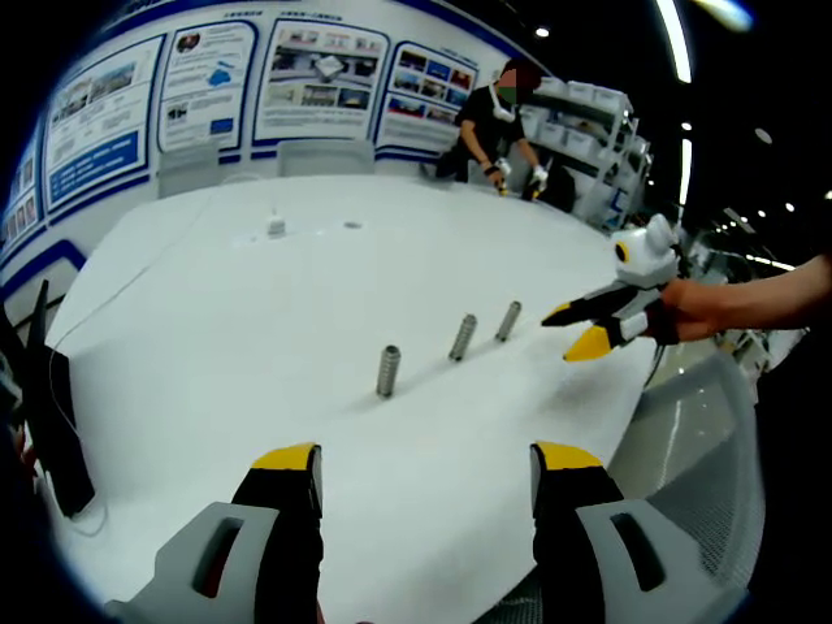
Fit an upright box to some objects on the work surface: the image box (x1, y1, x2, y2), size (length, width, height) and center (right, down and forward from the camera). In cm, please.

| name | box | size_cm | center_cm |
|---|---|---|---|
| metal spring | [377, 346, 402, 398] | [1.5, 1.2, 5.7] | [-2.4, 5.4, 23.2] |

